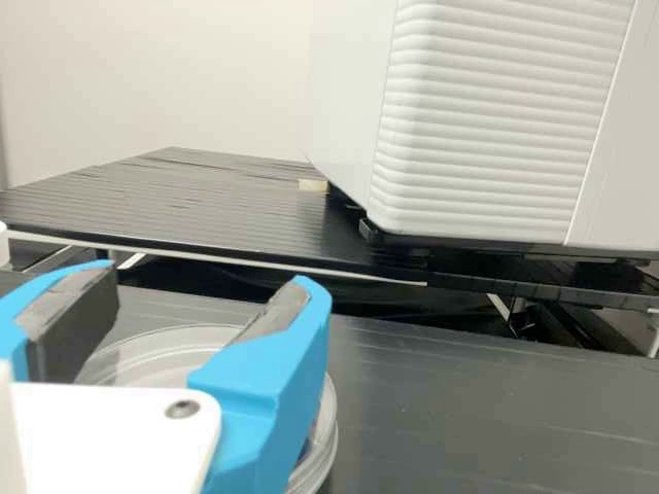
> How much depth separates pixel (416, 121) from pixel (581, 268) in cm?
about 12.6 cm
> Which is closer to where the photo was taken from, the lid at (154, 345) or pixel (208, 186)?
the lid at (154, 345)
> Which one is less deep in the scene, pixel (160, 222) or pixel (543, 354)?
pixel (543, 354)
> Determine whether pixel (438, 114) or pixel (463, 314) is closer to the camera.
pixel (438, 114)
